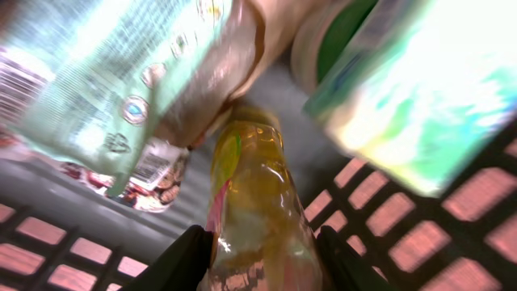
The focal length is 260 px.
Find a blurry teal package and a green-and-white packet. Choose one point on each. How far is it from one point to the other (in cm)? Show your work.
Blurry teal package: at (420, 90), depth: about 7.5 cm
Green-and-white packet: at (106, 73), depth: about 10.9 cm
Offset in the image plane: about 11.1 cm
Depth offset = 10.9 - 7.5 = 3.4 cm
Straight-line distance = sqrt(offset in the image plane^2 + depth offset^2) = sqrt(11.1^2 + 3.4^2) = 11.6 cm
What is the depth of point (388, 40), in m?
0.073
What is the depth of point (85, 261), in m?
0.186
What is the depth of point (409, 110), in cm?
7.7
